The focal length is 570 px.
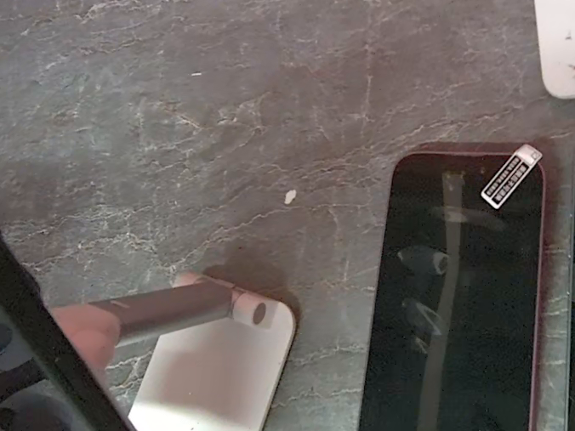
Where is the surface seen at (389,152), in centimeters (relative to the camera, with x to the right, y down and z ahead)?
(5.1, -2.9, 27.7)

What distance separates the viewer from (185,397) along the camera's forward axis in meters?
0.286

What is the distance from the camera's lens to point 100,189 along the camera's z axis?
354mm

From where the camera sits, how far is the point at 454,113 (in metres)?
0.266

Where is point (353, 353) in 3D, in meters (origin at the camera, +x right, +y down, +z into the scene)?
(0.031, 0.057, 0.259)

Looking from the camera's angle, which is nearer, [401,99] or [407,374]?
[407,374]

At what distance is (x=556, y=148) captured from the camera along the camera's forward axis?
0.779ft

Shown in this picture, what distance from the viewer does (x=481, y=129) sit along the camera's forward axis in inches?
10.13

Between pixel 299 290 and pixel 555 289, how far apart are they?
11.8 cm

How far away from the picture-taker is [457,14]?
280 mm

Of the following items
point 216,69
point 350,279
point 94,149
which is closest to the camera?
point 350,279

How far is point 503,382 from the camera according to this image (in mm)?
218

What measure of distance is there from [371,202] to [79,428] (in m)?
0.147

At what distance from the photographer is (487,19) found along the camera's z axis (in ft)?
0.888

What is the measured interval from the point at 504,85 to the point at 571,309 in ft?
0.344

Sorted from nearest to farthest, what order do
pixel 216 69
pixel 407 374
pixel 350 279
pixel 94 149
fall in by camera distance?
pixel 407 374
pixel 350 279
pixel 216 69
pixel 94 149

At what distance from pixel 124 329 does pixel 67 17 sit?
25.9 cm

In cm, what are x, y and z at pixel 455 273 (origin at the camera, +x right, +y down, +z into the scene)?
(7.2, 2.3, 23.7)

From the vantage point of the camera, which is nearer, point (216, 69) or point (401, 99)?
point (401, 99)

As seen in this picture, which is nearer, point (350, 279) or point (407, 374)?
point (407, 374)

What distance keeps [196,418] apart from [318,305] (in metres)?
0.071

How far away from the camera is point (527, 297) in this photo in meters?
0.220

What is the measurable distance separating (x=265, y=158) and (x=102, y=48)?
145mm
